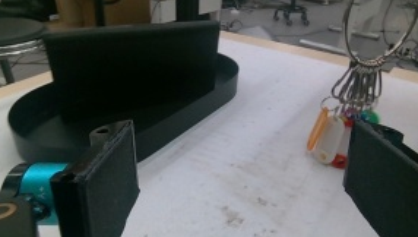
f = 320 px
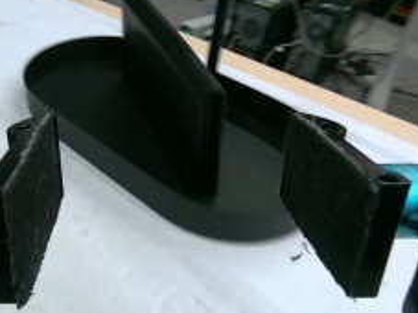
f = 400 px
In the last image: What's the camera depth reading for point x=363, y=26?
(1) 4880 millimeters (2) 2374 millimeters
(2) 2374 millimeters
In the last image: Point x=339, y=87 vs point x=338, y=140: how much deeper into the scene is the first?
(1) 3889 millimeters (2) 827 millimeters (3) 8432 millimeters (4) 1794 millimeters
(4) 1794 millimeters
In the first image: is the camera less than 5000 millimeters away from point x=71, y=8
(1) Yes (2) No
(1) Yes
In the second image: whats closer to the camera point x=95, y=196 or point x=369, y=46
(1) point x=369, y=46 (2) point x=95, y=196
(2) point x=95, y=196
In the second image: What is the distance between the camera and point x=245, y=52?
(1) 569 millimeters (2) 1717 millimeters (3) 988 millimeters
(2) 1717 millimeters
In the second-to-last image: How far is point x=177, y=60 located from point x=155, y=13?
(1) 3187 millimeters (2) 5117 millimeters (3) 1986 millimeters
(3) 1986 millimeters
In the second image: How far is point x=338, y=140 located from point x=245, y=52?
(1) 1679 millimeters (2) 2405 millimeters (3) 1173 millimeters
(1) 1679 millimeters
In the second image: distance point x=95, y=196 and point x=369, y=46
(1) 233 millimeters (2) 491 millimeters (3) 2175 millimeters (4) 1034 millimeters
(3) 2175 millimeters
